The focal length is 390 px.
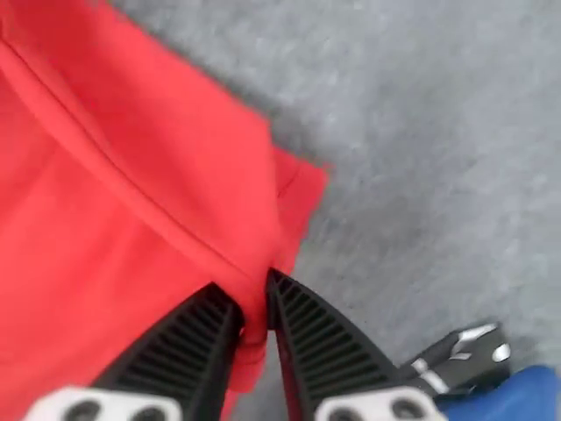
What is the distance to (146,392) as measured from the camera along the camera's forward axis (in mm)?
79

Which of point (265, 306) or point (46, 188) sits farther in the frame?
point (46, 188)

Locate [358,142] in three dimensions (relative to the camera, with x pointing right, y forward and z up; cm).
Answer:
(4.0, 22.9, 4.0)

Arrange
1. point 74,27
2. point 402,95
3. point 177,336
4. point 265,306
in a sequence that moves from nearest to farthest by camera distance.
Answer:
point 177,336 → point 265,306 → point 74,27 → point 402,95

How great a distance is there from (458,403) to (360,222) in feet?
0.390

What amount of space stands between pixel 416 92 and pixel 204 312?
0.627ft

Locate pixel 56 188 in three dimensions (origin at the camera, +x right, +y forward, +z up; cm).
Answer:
(-10.4, 17.7, 1.0)

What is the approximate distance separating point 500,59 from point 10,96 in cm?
27.1

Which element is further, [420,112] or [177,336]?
[420,112]

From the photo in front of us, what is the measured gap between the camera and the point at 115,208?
0.182 metres

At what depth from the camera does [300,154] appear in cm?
21.9

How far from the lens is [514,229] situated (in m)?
0.268

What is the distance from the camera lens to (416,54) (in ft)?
0.775

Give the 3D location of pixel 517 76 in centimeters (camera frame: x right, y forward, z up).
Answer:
(14.9, 25.8, 8.7)

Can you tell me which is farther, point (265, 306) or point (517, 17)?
point (517, 17)

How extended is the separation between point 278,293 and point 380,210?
0.442ft

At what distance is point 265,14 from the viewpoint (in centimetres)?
20.9

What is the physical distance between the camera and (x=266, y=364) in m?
0.224

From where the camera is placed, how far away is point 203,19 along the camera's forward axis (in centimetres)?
20.0

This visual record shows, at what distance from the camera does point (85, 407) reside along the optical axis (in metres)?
0.071

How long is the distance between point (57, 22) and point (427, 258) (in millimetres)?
232

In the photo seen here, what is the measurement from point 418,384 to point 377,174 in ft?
0.414

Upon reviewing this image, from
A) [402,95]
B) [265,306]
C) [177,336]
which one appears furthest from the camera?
[402,95]
